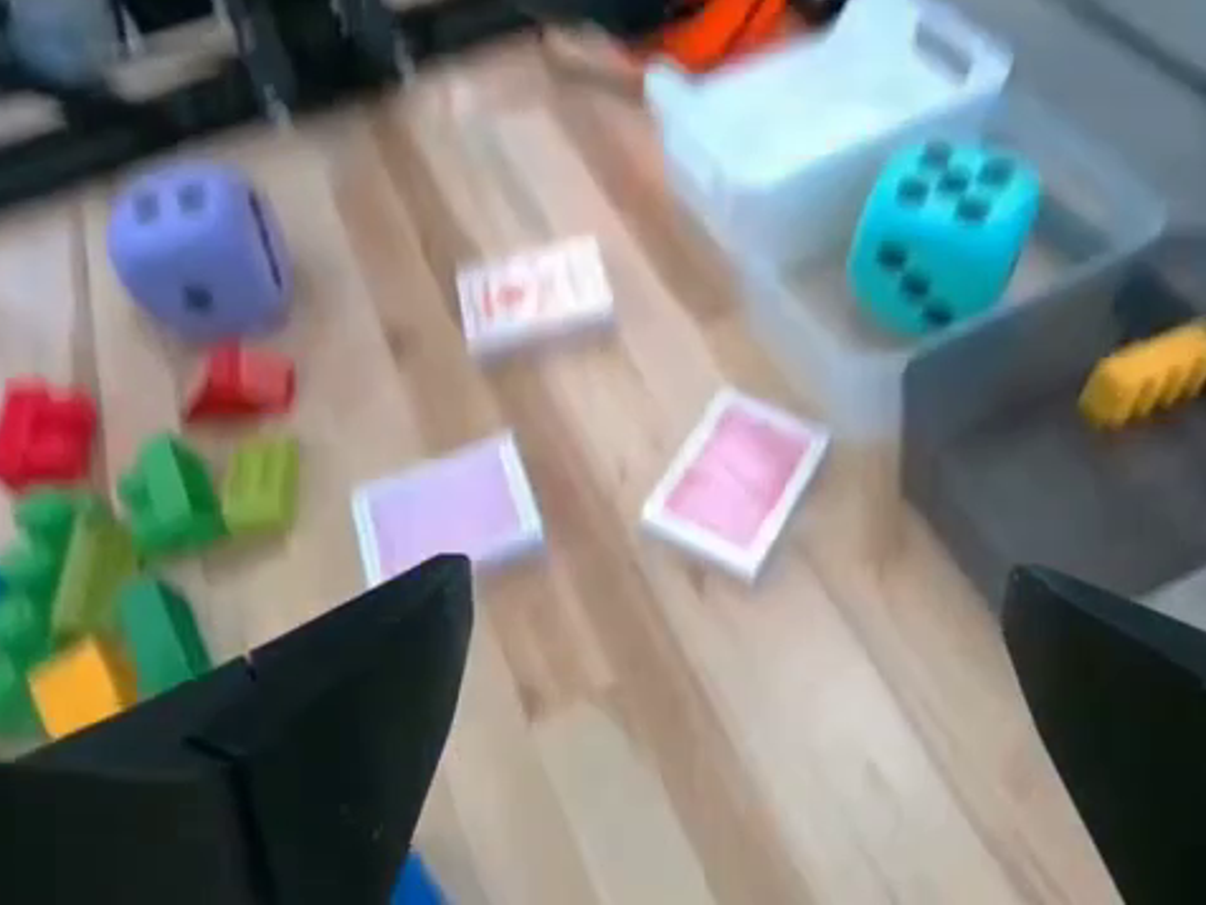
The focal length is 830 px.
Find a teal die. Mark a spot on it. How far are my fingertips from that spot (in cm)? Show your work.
Where the fingertips would meet: at (741, 591), depth ≈ 10.9 cm
Teal die: at (943, 226), depth ≈ 41.3 cm
Forward = object depth - fingertip depth = 41.3 - 10.9 = 30.4 cm
Right of the fingertips ≈ 13.1 cm
Down from the fingertips ≈ -13.1 cm
Distance = sqrt(forward^2 + right^2 + down^2) = sqrt(30.4^2 + 13.1^2 + (-13.1)^2) = 35.6 cm
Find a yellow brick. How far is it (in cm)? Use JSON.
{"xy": [1151, 373], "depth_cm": 41.6}
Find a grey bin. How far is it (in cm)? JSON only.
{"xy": [1070, 500], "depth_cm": 42.1}
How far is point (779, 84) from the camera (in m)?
0.574
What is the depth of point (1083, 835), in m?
0.340
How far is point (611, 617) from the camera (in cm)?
41.0
